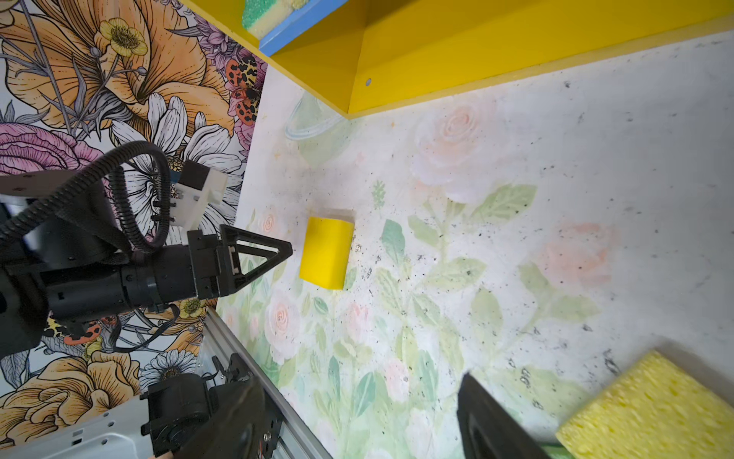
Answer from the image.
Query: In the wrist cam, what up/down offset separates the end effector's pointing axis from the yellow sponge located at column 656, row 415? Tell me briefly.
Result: About 5.3 centimetres down.
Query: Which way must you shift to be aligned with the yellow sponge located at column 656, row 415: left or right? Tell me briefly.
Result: Going by the photo, right.
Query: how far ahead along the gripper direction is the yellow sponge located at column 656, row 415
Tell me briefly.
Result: 2.2 centimetres along the approach axis.
